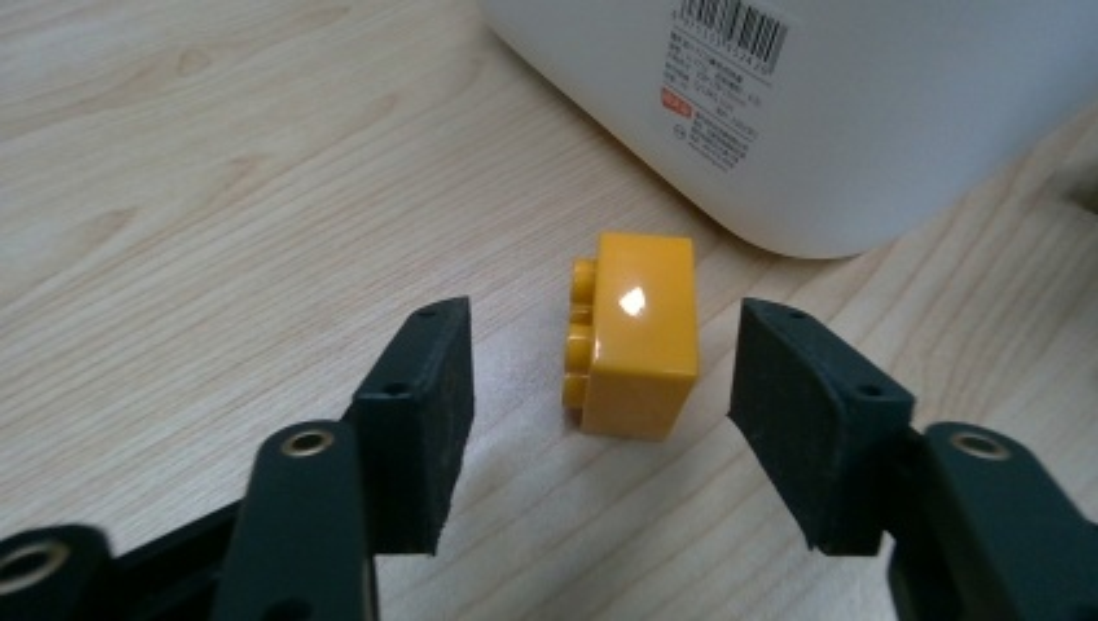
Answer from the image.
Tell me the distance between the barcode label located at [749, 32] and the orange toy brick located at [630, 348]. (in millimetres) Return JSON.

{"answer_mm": 62}

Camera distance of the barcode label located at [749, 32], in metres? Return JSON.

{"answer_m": 0.103}

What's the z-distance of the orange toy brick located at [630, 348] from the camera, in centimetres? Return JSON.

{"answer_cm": 10.0}

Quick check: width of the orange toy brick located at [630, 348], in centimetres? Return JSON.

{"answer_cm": 2.4}

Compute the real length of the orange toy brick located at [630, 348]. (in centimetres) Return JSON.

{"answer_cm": 4.1}

